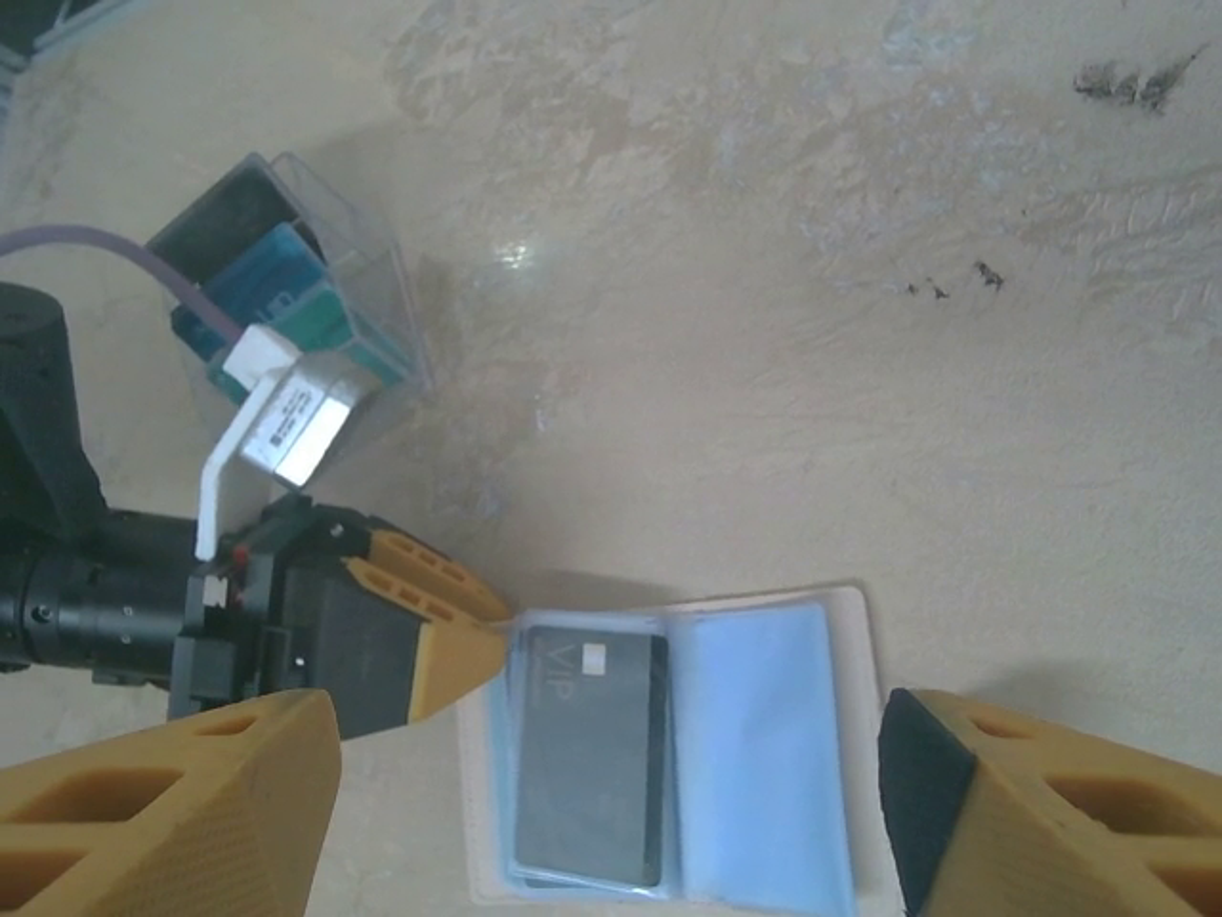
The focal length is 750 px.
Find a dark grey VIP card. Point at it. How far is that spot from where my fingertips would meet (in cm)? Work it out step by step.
Where the fingertips would meet: at (612, 725), depth ≈ 9.4 cm
Dark grey VIP card: at (592, 774), depth ≈ 28.1 cm
Ahead = object depth - fingertip depth = 28.1 - 9.4 = 18.7 cm
Right of the fingertips ≈ -0.6 cm
Down from the fingertips ≈ 8.6 cm
Straight-line distance = √(ahead² + right² + down²) = √(18.7² + (-0.6)² + 8.6²) = 20.6 cm
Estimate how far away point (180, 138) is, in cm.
51.5
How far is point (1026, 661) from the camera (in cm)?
23.1
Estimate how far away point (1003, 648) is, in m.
0.234
